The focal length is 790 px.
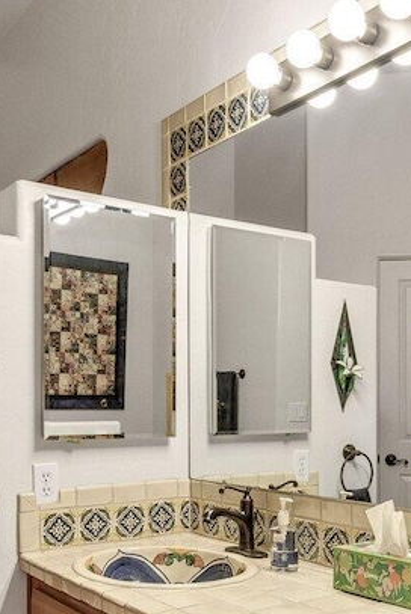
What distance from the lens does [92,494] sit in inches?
89.5

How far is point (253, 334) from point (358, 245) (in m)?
0.54

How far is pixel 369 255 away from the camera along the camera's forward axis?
5.96 ft

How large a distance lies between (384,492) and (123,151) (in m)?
1.65

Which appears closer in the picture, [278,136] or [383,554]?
[383,554]

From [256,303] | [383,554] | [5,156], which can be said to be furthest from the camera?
[5,156]

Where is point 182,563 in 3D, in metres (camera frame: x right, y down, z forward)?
(-0.06, 0.70, 2.10)

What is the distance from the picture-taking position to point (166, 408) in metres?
2.43

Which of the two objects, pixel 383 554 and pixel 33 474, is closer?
pixel 383 554

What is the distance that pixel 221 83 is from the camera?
2.40 m

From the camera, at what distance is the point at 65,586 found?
6.00 ft

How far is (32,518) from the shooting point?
2.17 meters

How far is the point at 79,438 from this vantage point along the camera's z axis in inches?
89.4

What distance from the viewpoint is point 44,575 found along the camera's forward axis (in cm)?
198

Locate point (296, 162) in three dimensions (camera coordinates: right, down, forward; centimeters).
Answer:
(24, -37, 209)

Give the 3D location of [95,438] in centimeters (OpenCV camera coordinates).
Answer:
(-31, 38, 230)

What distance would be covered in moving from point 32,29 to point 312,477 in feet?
8.18

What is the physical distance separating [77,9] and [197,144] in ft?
3.62

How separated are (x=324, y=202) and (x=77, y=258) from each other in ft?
2.47

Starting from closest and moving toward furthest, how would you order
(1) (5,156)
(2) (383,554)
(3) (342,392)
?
1. (2) (383,554)
2. (3) (342,392)
3. (1) (5,156)

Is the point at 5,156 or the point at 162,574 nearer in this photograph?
the point at 162,574

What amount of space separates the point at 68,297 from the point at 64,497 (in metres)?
0.56

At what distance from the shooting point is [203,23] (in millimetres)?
2502
